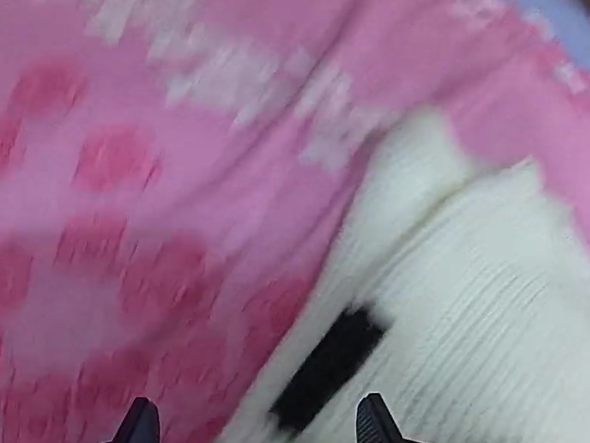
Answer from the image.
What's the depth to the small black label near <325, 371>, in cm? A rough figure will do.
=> 16 centimeters.
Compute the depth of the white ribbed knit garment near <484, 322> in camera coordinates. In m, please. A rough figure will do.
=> It's roughly 0.18 meters from the lens.
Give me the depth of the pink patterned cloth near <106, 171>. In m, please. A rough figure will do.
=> About 0.19 meters from the camera.
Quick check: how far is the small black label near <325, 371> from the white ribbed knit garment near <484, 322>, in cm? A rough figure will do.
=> roughly 8 centimeters
